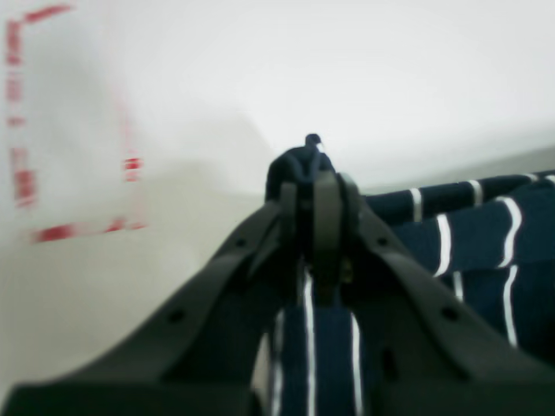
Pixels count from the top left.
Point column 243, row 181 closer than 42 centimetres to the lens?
yes
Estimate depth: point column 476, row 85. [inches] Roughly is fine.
Point column 476, row 85 sits about 7 inches away.
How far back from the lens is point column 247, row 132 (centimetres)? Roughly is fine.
The depth is 21 centimetres.
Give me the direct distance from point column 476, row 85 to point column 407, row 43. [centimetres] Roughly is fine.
Just about 5 centimetres.
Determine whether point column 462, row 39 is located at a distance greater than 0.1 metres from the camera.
yes
